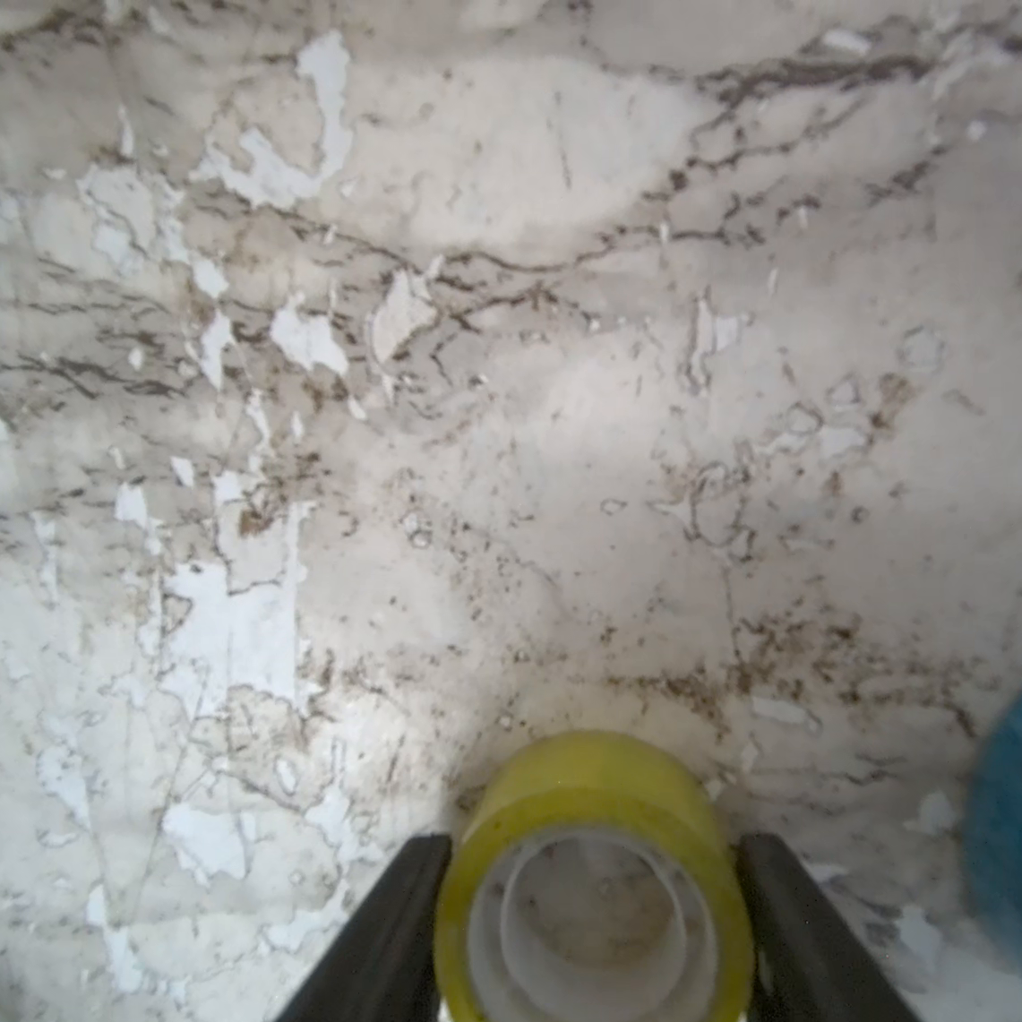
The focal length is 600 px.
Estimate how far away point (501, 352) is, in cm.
9.2
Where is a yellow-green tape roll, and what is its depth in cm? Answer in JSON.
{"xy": [594, 934], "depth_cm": 10.0}
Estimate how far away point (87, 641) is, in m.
0.102
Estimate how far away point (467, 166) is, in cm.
8.9
